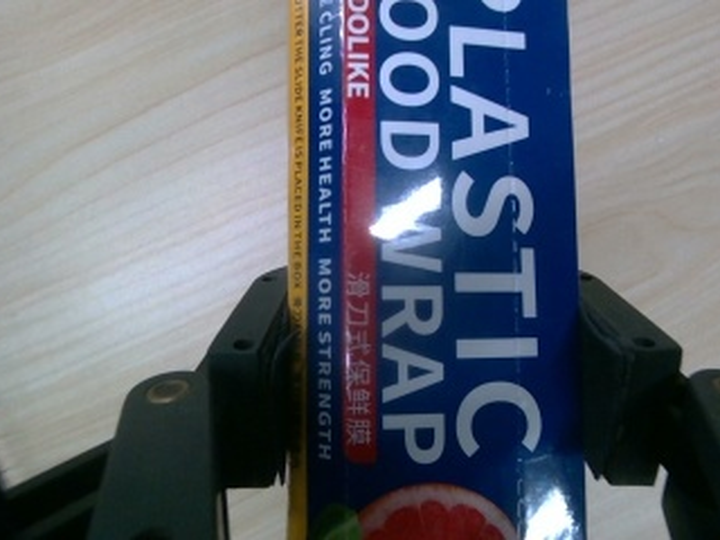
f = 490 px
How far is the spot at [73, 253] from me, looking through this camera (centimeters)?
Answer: 18.3 cm
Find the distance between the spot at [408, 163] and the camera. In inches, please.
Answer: 3.2 in
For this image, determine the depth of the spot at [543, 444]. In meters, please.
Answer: 0.078 m
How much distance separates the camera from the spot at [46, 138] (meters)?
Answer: 0.180 m
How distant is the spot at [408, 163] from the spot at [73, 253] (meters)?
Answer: 0.152 m
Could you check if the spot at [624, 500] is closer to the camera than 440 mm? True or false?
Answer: true
